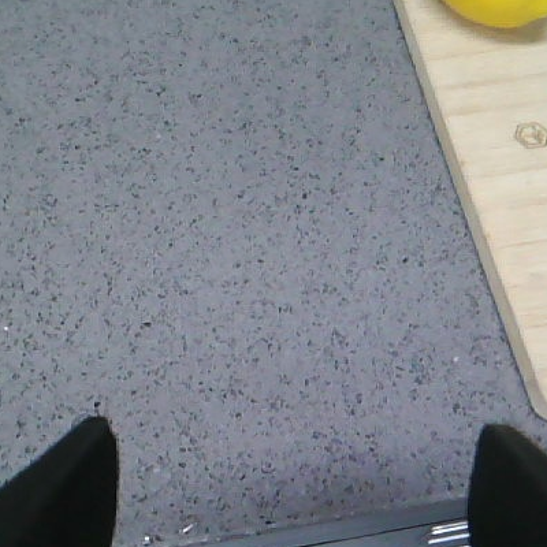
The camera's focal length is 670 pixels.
The side of the gripper that the lemon is on is the right.
To bring the jaws onto the lemon vertically in the wrist view, the gripper should travel 81 millimeters up.
The lemon has a depth from the camera of 343 millimeters.
